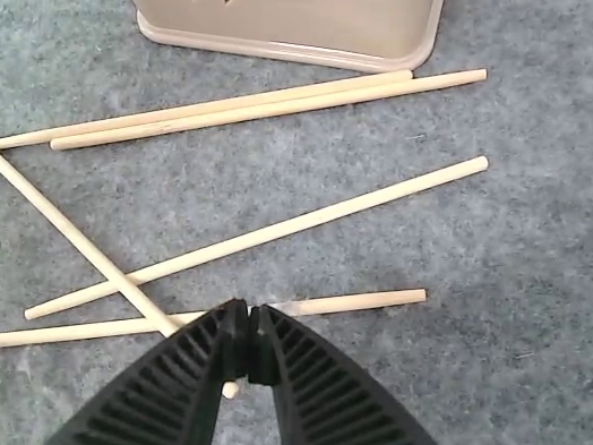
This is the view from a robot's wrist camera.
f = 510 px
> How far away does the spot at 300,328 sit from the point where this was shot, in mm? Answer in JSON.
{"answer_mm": 120}
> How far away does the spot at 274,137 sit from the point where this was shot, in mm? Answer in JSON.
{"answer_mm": 225}
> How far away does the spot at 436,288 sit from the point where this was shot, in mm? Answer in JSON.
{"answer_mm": 192}
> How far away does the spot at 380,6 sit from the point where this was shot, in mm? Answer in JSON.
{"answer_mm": 200}
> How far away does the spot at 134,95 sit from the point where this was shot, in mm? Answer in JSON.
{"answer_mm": 243}
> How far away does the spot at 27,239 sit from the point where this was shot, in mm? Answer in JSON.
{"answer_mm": 222}
